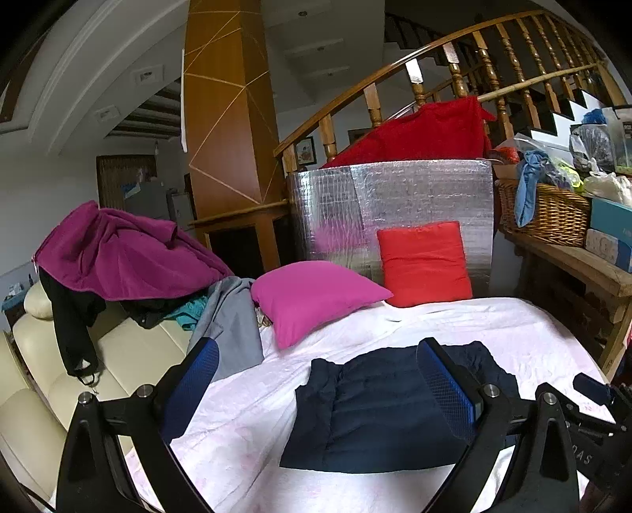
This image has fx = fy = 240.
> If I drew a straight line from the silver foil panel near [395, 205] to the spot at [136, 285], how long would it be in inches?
43.1 inches.
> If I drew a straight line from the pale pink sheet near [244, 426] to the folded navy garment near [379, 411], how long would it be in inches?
12.3 inches.
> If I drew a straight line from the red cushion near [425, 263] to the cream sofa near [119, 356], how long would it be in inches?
47.0 inches.
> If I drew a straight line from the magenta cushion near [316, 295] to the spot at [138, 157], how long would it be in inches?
192.3 inches.
